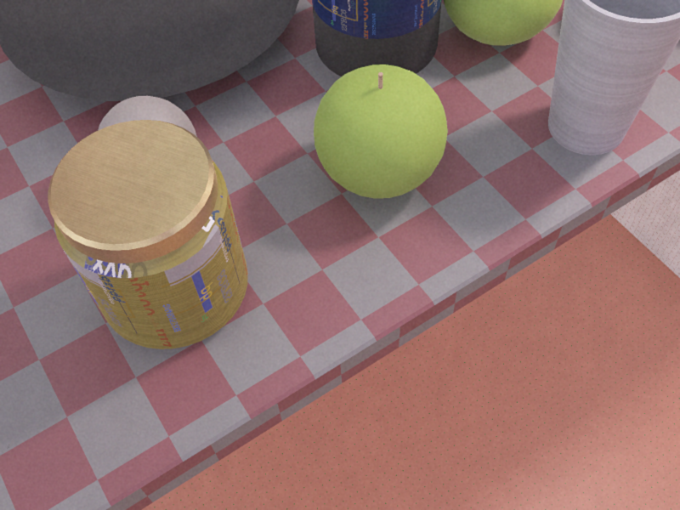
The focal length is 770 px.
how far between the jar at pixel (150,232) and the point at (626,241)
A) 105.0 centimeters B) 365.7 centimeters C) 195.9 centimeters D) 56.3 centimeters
A
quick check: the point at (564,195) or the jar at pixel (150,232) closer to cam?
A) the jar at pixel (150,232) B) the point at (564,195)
A
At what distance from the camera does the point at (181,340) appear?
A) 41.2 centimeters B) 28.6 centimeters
A
